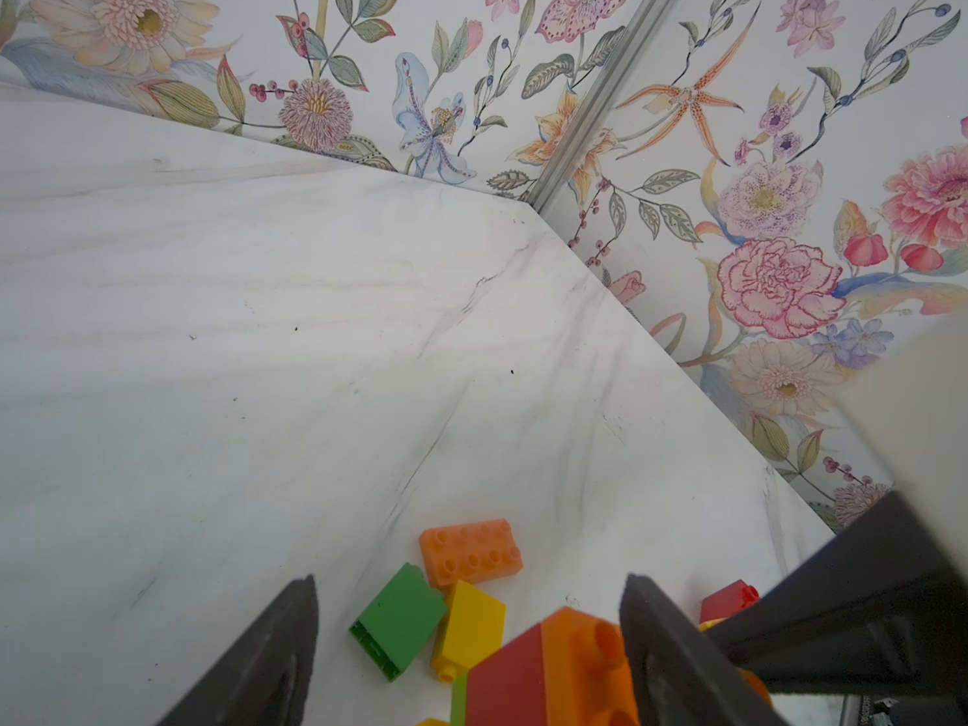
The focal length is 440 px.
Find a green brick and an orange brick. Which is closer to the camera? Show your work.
Green brick: pixel (406, 611), depth ≈ 21.9 cm
Orange brick: pixel (471, 551), depth ≈ 26.4 cm
Depths: 21.9 < 26.4
Closer: green brick
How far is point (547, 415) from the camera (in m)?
0.41
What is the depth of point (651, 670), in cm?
8.3
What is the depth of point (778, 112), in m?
0.62
